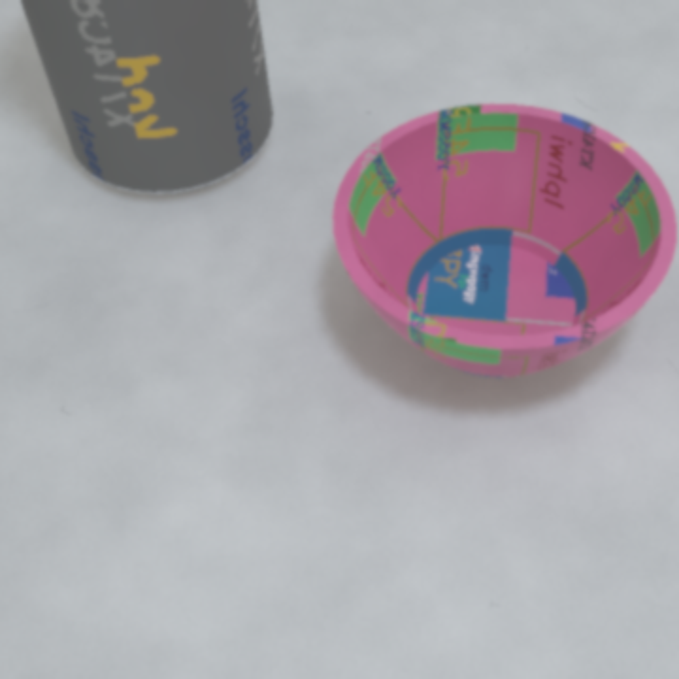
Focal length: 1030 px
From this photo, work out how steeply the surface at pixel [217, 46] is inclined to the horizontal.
90°

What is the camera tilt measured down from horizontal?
52°

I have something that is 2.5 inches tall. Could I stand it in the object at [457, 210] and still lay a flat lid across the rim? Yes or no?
no

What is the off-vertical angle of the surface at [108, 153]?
0°

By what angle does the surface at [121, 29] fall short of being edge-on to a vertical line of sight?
0°

